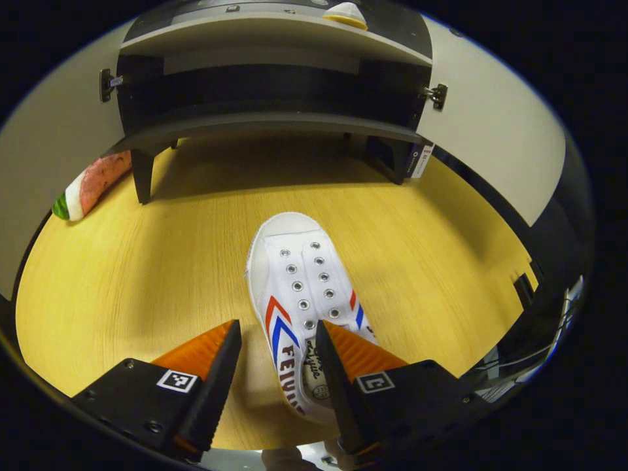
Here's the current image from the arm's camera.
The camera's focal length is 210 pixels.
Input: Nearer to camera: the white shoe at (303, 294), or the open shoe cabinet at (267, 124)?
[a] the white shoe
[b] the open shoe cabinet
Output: [a]
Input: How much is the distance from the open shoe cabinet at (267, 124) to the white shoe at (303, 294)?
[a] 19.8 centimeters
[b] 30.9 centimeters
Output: [a]
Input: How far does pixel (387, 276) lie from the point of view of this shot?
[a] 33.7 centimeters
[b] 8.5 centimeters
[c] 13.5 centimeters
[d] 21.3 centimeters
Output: [d]
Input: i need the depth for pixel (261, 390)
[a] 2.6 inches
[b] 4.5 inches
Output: [b]
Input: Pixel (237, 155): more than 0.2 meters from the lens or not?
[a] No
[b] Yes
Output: [b]
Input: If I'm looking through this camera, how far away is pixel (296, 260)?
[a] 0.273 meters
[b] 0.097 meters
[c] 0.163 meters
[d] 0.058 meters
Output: [c]
